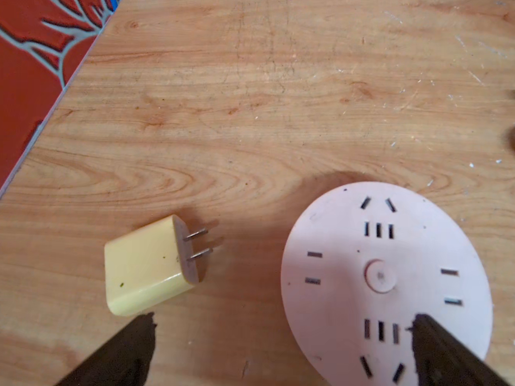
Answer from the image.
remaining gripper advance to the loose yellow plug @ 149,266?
5 cm

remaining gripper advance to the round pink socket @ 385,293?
2 cm

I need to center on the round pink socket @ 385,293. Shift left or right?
right

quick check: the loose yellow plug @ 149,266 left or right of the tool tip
left

